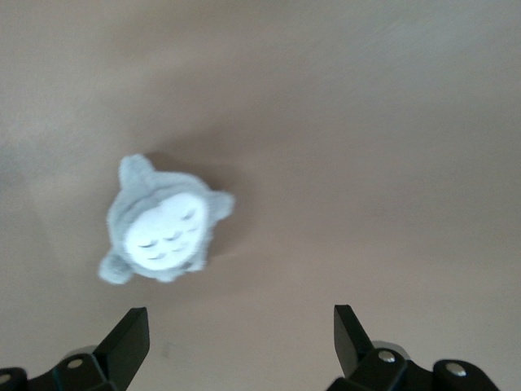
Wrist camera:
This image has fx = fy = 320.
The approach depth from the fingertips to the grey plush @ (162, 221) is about 8.7 centimetres.
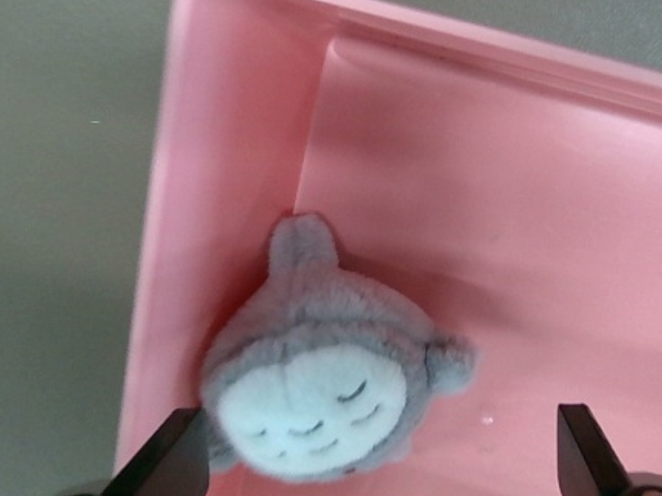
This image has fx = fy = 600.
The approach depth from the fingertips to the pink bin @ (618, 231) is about 8.4 centimetres.
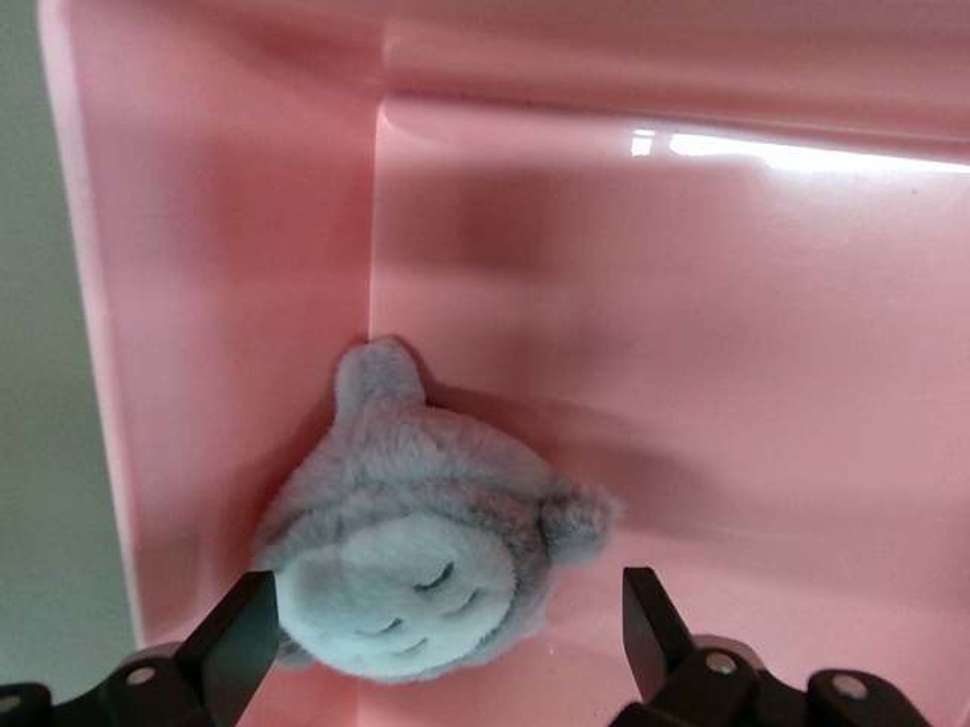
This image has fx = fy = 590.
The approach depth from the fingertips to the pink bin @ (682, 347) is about 2.0 centimetres.
